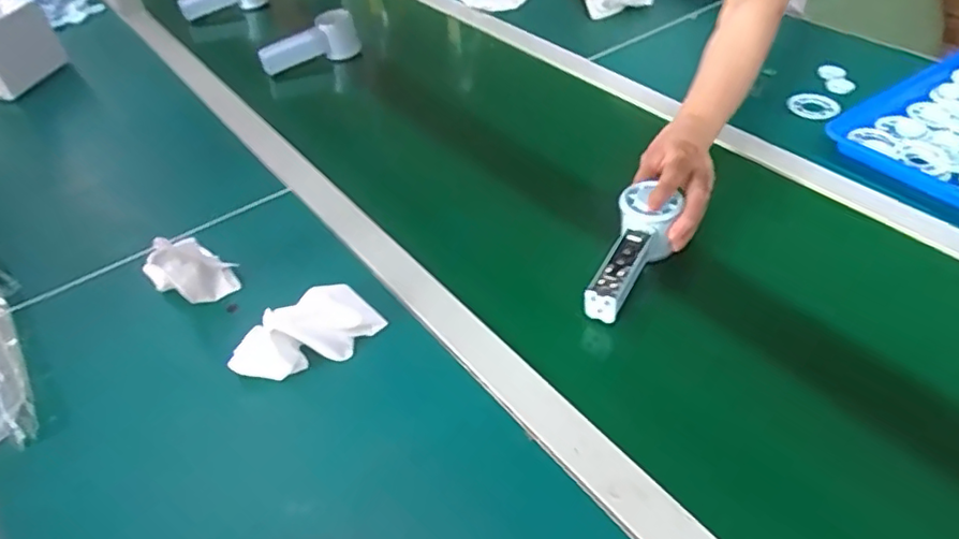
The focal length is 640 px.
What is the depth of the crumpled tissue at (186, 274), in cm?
59.9
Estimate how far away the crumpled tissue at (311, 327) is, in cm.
55.3
